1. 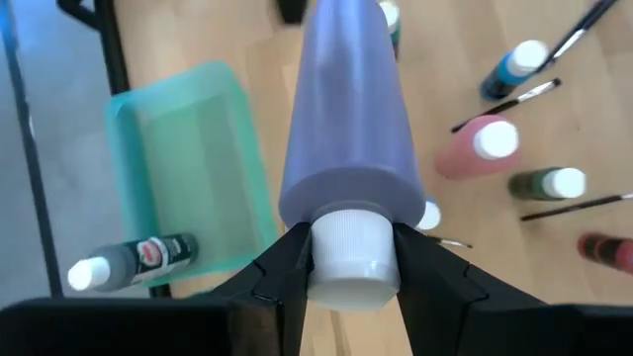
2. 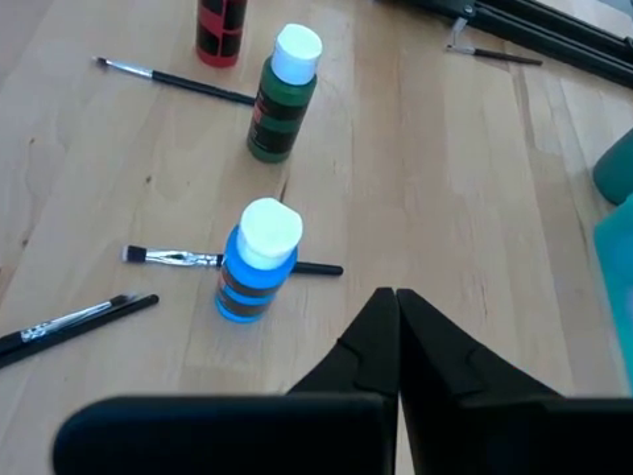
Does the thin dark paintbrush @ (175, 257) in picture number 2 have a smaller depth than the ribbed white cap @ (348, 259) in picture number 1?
no

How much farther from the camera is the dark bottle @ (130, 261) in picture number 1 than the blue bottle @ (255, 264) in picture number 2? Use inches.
5.8

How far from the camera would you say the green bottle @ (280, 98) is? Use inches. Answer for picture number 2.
10.3

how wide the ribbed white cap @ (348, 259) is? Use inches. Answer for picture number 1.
0.9

